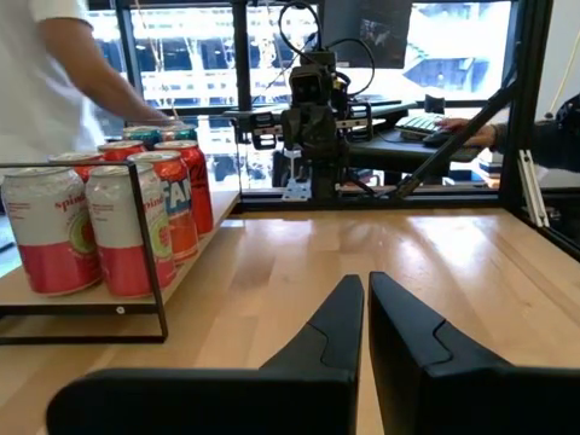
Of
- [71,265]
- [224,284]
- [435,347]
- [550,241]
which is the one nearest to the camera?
[435,347]

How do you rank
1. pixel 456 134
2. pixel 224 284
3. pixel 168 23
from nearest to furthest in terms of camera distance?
pixel 224 284 → pixel 456 134 → pixel 168 23

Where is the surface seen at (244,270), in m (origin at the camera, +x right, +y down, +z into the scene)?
(-0.060, 0.071, 0.531)

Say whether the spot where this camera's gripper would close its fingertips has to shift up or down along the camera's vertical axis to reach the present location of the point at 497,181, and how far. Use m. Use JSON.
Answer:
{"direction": "up", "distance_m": 0.097}

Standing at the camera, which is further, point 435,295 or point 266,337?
point 435,295

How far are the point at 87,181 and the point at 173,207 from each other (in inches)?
3.46

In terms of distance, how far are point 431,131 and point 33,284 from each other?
0.99m

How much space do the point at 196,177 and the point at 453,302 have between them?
1.113 feet

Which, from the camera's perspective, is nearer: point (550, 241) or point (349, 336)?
point (349, 336)

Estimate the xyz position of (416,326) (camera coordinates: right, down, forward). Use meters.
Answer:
(0.024, 0.020, 0.071)

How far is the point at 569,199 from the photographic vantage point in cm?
71.0

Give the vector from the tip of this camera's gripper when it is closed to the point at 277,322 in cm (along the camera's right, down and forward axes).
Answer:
(-3.1, 9.0, 30.5)

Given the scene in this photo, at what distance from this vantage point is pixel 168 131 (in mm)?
562

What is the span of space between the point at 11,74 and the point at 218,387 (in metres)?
0.96

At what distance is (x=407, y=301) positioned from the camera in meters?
0.08

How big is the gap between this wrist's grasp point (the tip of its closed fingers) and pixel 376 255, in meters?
0.46

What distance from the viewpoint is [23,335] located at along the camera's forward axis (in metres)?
0.42

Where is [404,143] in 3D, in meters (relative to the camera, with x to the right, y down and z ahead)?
(0.320, -0.207, 1.075)

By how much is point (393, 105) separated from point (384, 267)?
971 mm

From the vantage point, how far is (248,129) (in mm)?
602

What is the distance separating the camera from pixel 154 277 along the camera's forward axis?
0.37 metres

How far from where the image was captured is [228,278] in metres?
0.51

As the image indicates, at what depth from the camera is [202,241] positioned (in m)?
0.52

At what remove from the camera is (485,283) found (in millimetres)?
467

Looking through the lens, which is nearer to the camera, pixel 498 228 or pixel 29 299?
pixel 29 299

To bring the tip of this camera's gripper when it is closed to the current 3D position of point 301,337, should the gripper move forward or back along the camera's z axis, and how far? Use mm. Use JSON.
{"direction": "back", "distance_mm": 40}

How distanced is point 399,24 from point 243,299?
4.285ft
